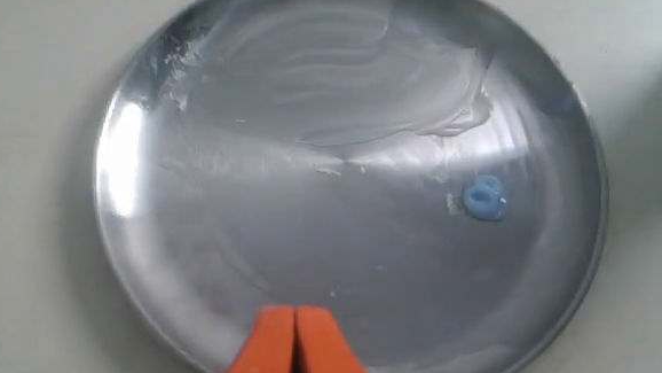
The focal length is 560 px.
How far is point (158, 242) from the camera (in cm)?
27.9
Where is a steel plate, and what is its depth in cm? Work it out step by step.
Pixel: (215, 272)
Edge pixels: (97, 133), (605, 231)
Span in pixels = sqrt((605 - 97)**2 + (231 - 133)**2) = 517 px
True span ~ 25.8 cm
Depth = focal length * true span / span in pixels = 560 * 25.8 / 517 = 27.9 cm
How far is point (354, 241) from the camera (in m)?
0.285
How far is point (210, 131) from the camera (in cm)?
30.7
